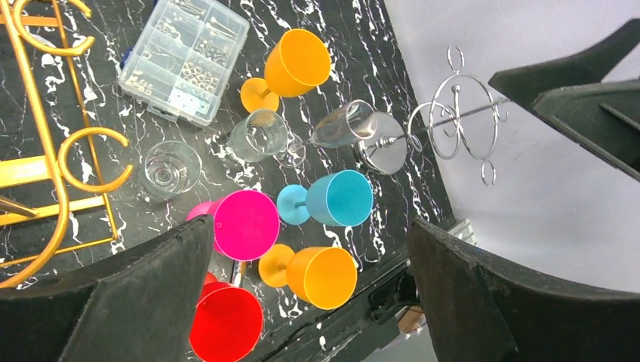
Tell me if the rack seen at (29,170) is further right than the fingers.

No.

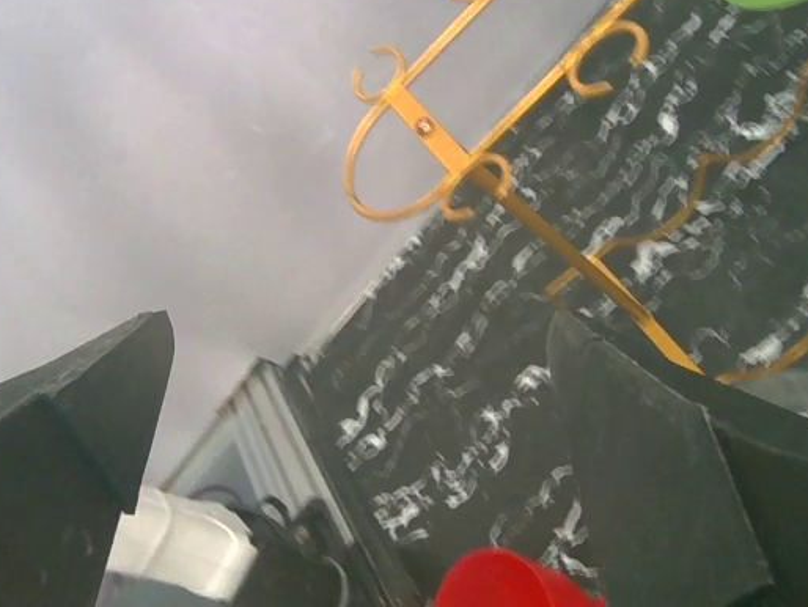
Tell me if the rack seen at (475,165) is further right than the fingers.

Yes.

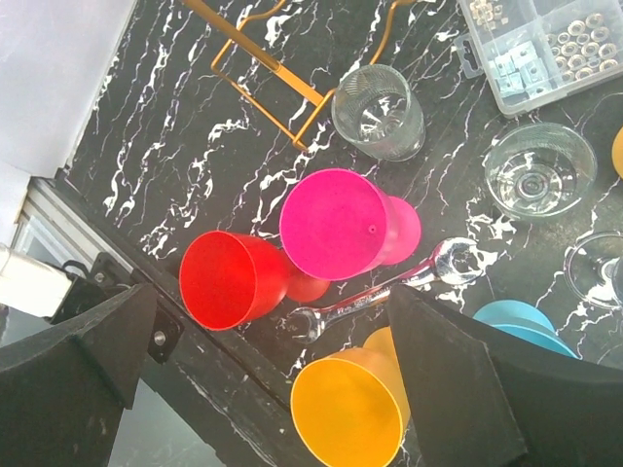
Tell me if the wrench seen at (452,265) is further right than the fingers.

Yes.

